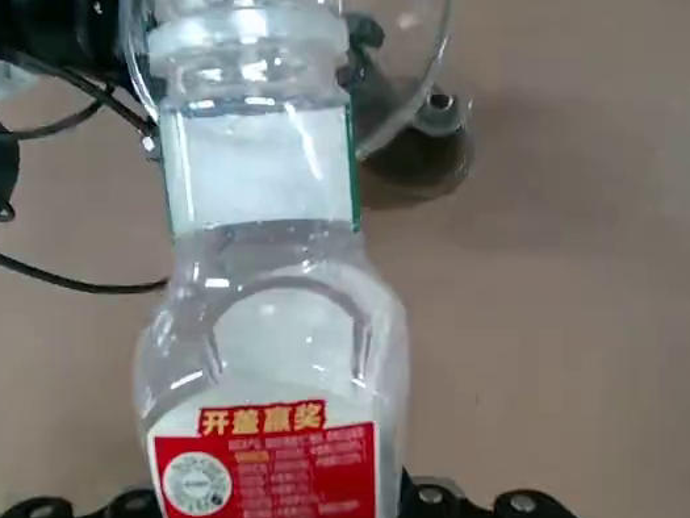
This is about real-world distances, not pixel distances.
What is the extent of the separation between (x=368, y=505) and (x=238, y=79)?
83 millimetres

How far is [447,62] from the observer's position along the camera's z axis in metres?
0.503

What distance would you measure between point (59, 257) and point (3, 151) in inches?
15.10

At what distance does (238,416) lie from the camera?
90 millimetres

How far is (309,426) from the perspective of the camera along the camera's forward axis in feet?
0.298

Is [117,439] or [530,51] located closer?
[530,51]

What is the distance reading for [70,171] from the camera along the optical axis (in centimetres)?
64.3

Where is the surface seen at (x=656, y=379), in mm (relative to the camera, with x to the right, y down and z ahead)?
(282, 109, 464)

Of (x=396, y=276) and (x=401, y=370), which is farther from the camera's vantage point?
(x=396, y=276)

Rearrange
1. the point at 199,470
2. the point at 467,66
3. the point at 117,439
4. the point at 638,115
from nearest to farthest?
the point at 199,470, the point at 638,115, the point at 467,66, the point at 117,439

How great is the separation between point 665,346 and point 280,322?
478mm

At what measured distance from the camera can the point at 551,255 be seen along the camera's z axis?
0.485m

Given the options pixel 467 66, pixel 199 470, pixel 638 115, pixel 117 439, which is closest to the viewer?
pixel 199 470

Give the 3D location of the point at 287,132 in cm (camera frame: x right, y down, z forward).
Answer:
(-1.1, -2.4, 9.5)

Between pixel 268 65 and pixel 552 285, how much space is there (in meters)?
0.449

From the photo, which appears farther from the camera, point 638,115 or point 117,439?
point 117,439

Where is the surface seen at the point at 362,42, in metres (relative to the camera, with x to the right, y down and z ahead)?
(0.009, -0.116, 0.273)

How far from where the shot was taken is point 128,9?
0.204 m

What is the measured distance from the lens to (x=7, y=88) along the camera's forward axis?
24.4cm

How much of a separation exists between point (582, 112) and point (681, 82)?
3.12 inches

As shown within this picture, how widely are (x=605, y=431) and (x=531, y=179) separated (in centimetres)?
24.7

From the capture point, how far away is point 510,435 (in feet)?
1.653

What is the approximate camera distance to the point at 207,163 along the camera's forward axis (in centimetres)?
9.4
